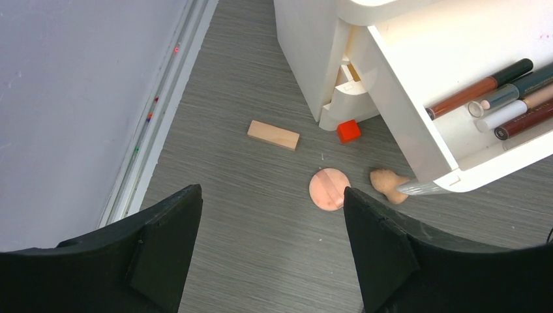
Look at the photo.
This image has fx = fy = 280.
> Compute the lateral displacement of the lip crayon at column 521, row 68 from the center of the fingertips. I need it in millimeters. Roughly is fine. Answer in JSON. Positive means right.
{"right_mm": 223}
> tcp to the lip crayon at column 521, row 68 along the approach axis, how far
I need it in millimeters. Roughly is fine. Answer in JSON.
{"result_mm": 141}
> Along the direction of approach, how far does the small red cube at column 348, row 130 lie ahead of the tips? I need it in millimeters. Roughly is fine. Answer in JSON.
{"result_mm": 207}
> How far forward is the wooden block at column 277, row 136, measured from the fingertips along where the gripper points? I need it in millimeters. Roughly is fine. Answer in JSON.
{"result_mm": 211}
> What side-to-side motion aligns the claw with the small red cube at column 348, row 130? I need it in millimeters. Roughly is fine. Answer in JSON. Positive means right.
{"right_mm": 106}
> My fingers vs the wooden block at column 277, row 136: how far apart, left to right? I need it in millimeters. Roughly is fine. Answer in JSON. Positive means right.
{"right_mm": 4}
